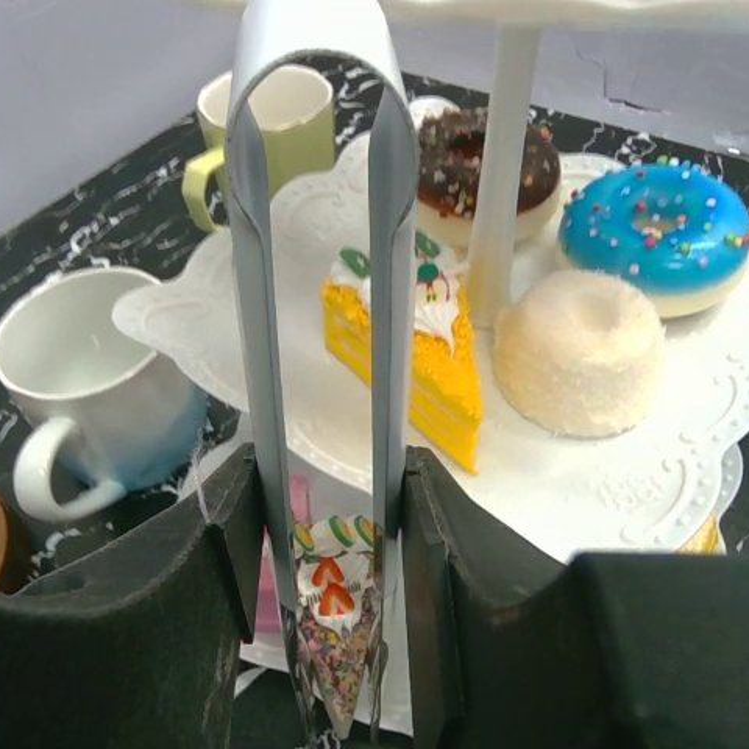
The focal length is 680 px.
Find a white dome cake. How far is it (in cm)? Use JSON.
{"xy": [576, 336], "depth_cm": 20.6}
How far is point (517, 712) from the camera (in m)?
0.053
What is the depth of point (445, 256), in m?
0.220
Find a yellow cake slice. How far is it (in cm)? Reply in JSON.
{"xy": [443, 367], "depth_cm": 19.4}
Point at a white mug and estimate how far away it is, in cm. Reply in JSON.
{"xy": [103, 394], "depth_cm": 29.6}
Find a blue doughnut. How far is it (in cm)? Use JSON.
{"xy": [656, 222], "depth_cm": 23.7}
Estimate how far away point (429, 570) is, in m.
0.096
